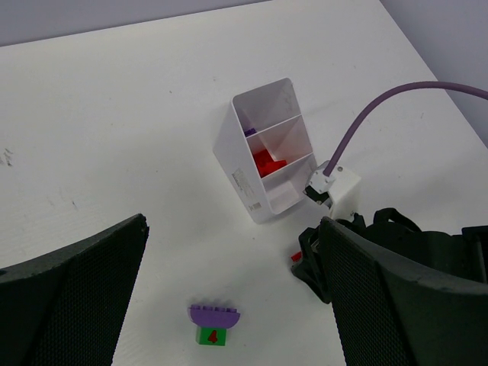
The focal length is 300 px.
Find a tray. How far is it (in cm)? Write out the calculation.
Pixel: (238, 168)
Edge pixels: (221, 168), (309, 138)
Size in pixels = sqrt((309 - 221)^2 + (168 - 138)^2) = 93 px
Real size ≈ 13.6 cm
Distance from the camera = focal length * real size / size in pixels = 300 * 13.6 / 93 = 43.9 cm
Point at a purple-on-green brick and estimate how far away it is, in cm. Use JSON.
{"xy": [213, 324], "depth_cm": 36.2}
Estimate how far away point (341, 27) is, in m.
0.662
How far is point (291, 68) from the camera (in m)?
0.576
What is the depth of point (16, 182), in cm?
37.7
